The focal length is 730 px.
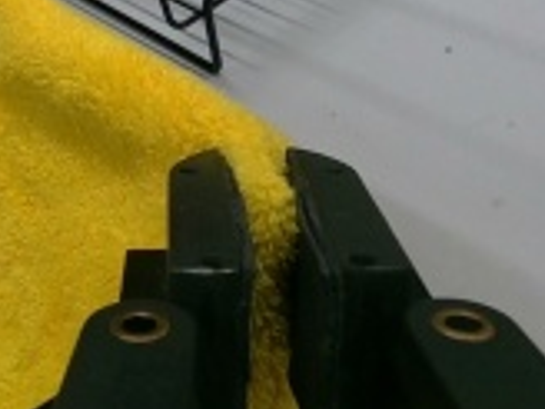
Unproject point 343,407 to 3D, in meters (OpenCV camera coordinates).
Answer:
(0.007, 0.022, 0.081)

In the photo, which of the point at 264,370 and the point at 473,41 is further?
the point at 473,41

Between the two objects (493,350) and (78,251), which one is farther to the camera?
(78,251)

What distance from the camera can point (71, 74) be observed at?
136mm

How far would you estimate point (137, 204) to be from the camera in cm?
12.8

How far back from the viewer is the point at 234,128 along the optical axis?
0.117 metres

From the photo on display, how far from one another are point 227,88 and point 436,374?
0.848 ft

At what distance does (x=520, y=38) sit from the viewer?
32.0cm

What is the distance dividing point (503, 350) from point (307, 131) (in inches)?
8.94

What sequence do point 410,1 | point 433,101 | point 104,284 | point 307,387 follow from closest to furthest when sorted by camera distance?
1. point 307,387
2. point 104,284
3. point 433,101
4. point 410,1

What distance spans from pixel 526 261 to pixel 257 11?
177mm

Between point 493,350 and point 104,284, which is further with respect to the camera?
point 104,284

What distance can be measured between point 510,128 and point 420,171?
0.135 ft

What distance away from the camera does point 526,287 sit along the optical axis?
238 millimetres

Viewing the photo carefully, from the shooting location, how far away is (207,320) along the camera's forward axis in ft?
0.249

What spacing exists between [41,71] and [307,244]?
8.0 cm

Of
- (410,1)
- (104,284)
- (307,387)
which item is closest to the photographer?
(307,387)

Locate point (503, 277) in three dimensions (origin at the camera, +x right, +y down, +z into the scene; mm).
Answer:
(72, 23, 241)

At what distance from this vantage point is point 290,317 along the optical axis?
0.096 m

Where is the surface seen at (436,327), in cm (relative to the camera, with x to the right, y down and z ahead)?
(1.5, 1.2, 7.2)

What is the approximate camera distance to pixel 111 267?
133 mm

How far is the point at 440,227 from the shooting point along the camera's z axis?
0.839 feet
